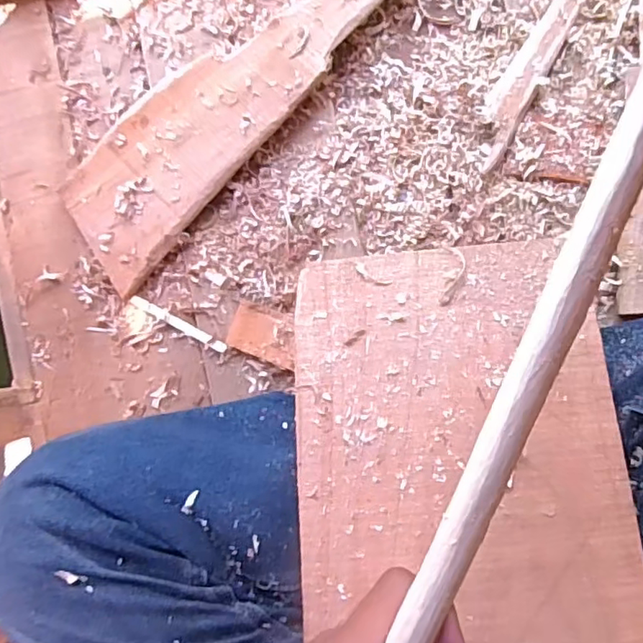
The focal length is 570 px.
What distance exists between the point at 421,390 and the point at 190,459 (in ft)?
0.483

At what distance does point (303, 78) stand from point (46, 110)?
0.275m

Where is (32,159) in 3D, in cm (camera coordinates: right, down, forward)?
(-28.4, -16.4, 61.4)

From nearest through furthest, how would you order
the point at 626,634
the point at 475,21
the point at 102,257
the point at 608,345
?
1. the point at 626,634
2. the point at 608,345
3. the point at 475,21
4. the point at 102,257

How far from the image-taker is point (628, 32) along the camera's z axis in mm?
490

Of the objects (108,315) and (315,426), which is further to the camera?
(108,315)

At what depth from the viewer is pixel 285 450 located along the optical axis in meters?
0.389

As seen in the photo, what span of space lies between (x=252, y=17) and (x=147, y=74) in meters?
0.121

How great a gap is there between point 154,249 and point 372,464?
335 mm

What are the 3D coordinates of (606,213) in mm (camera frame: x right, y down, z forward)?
(102, -39, 192)

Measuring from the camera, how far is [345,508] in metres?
0.352

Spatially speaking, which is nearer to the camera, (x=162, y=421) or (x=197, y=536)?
(x=197, y=536)

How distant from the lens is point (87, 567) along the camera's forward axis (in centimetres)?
33.0

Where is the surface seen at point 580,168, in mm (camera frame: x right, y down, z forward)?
(239, -142, 497)

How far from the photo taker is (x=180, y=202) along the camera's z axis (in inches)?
22.47

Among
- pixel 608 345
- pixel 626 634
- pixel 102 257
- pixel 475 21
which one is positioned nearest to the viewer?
pixel 626 634

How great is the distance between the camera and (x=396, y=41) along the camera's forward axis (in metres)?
0.549

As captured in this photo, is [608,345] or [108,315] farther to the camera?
[108,315]

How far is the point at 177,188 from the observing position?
0.569 metres

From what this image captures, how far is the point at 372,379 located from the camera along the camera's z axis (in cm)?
36.6

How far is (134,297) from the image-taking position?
601 millimetres

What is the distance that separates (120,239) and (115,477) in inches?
11.83

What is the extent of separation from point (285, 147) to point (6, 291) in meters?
0.315
